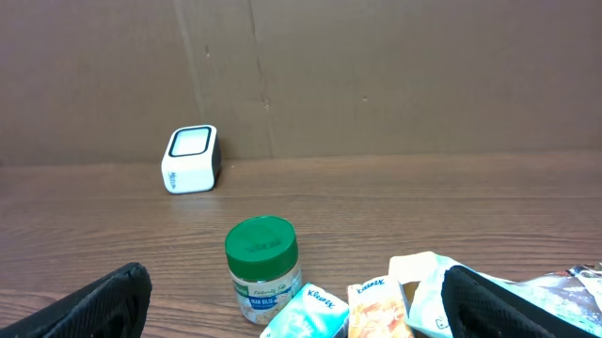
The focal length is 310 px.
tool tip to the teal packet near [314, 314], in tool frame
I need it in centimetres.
It's 1.3 cm right, 15.3 cm down and 11.4 cm forward.
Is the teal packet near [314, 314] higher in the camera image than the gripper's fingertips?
No.
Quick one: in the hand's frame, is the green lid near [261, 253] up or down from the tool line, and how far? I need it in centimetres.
The up/down move of the end effector in its own frame that lines it up with the green lid near [261, 253] is 10.1 cm down.
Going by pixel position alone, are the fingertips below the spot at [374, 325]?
No.
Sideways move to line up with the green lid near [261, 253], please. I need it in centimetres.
From here, 3.1 cm left.
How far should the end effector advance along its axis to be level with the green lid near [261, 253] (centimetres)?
13.2 cm or so.
